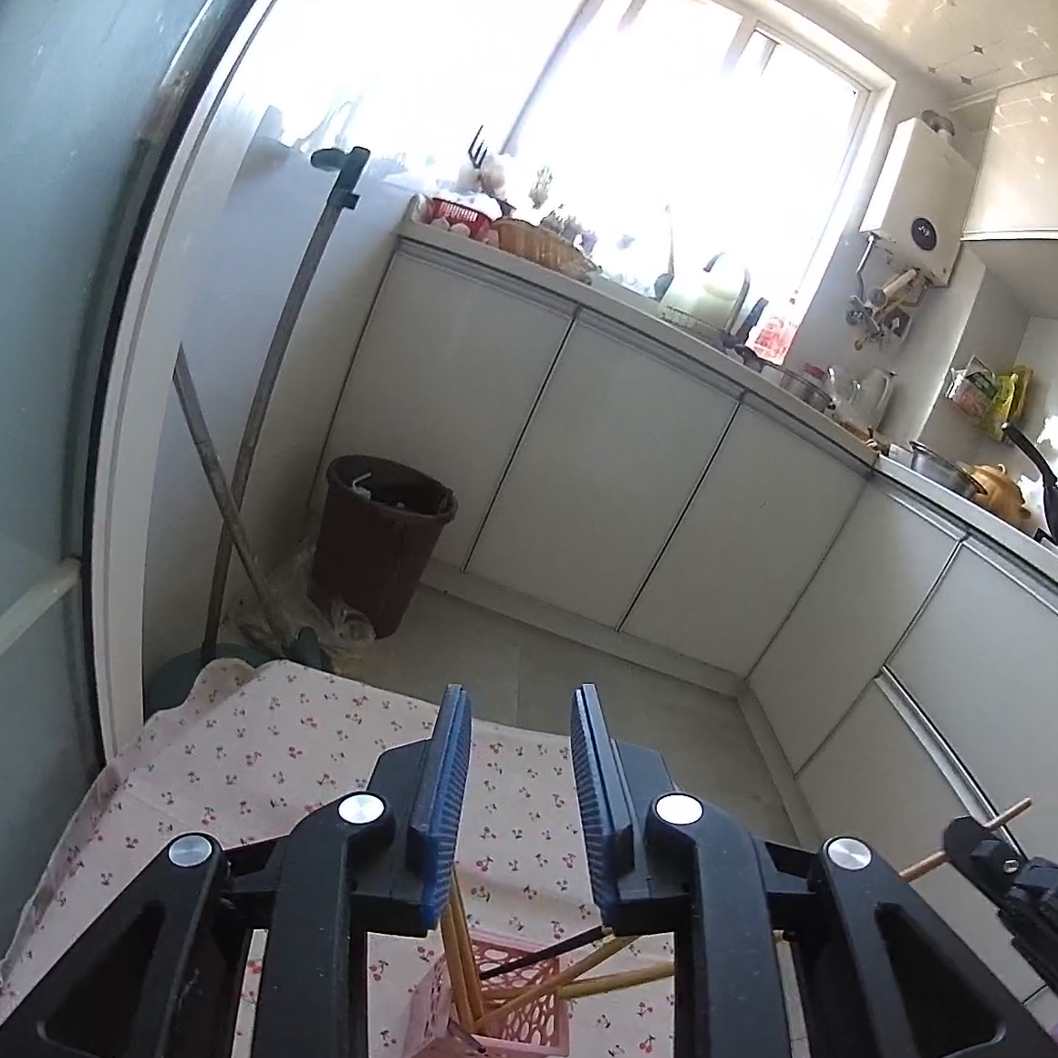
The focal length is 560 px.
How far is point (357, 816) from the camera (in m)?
0.077
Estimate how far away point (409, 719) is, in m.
0.566
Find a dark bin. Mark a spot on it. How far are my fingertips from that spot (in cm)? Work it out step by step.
Where the fingertips would meet: at (523, 712), depth ≈ 13.1 cm
Dark bin: at (385, 515), depth ≈ 93.9 cm
Ahead = object depth - fingertip depth = 93.9 - 13.1 = 80.8 cm
Right of the fingertips ≈ -23.6 cm
Down from the fingertips ≈ -12.0 cm
Straight-line distance = √(ahead² + right² + down²) = √(80.8² + (-23.6)² + (-12.0)²) = 85.0 cm
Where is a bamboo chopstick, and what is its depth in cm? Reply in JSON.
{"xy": [603, 951], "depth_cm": 26.1}
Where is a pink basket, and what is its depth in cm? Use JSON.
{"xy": [536, 1030], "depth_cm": 25.5}
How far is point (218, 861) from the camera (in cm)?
6.5
